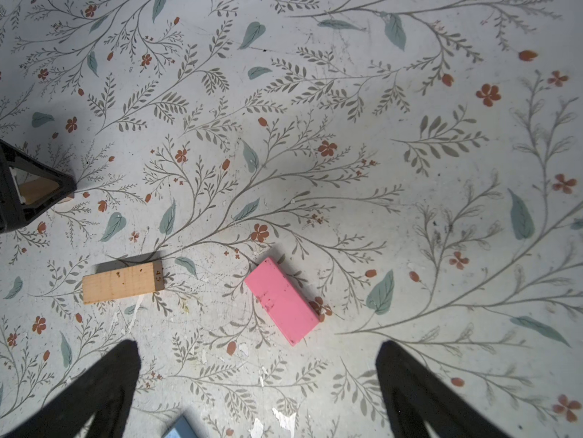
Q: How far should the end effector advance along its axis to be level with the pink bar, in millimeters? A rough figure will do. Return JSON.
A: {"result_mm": 75}
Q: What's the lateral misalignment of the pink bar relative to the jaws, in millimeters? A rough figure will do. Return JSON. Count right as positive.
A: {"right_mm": 27}
